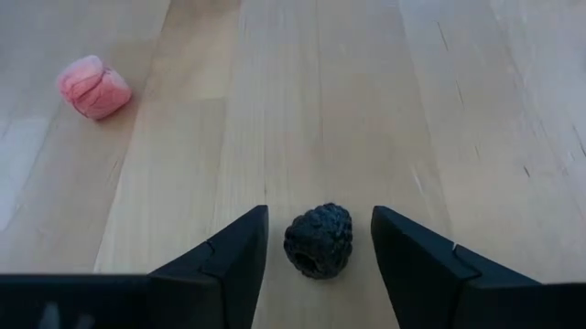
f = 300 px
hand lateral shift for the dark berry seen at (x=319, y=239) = left 0.2 centimeters
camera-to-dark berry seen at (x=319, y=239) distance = 9.8 centimeters
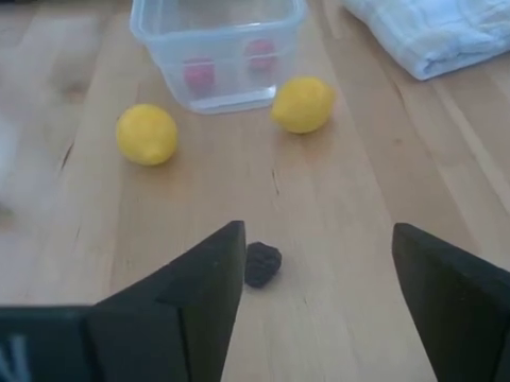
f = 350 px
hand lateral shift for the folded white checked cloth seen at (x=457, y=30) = right 13.8 centimeters
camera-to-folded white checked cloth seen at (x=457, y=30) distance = 30.4 centimeters
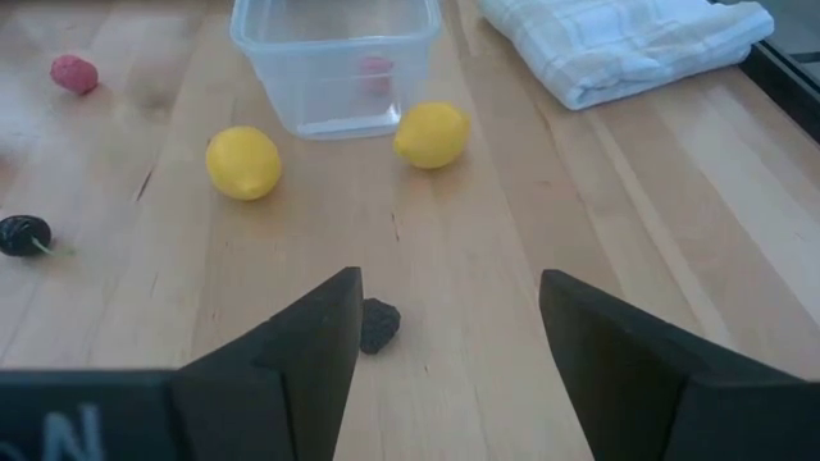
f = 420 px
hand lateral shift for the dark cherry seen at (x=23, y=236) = left 23.1 centimeters
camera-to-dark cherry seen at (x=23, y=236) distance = 23.5 centimeters
